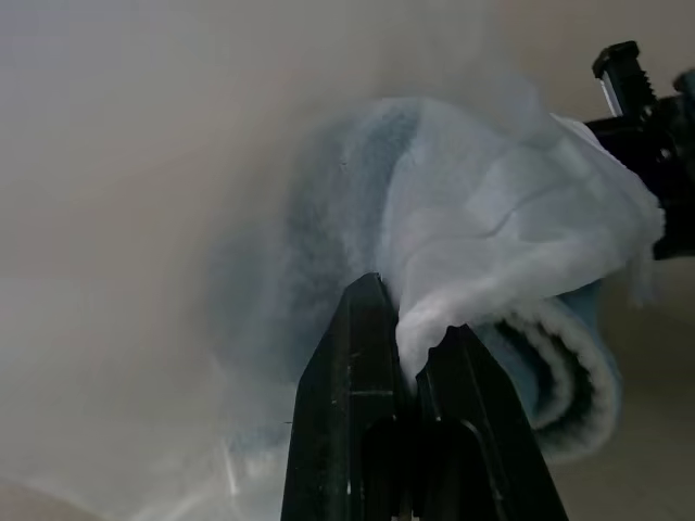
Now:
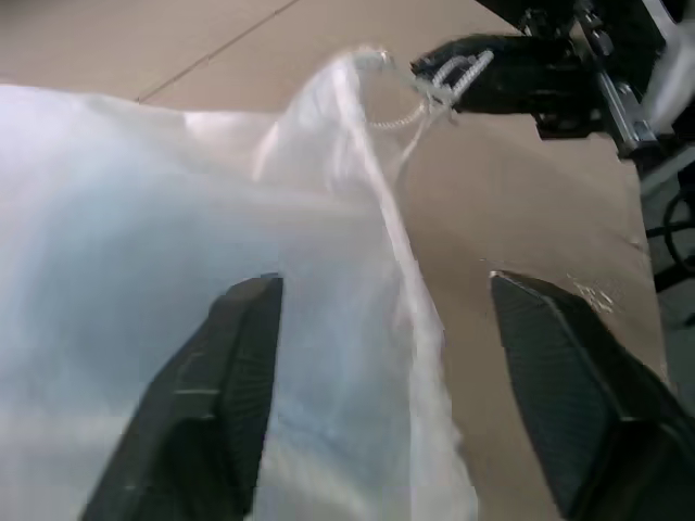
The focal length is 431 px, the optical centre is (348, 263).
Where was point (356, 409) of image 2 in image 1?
out of view
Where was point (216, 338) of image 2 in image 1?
on the gripper
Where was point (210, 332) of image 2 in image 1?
on the gripper
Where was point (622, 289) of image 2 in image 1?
out of view
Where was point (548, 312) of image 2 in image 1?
on the gripper
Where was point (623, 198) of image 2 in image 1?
out of view
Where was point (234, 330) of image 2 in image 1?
on the gripper
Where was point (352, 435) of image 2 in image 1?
out of view
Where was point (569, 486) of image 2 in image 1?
on the gripper
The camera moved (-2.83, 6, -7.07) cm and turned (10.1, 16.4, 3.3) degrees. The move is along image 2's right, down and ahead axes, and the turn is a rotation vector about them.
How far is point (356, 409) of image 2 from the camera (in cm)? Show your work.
In image 1: out of view, so can't triangulate
Depth ≈ 17.7 cm
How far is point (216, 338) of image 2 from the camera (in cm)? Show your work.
In image 1: it moves with the camera, so can't triangulate
Depth ≈ 6.9 cm
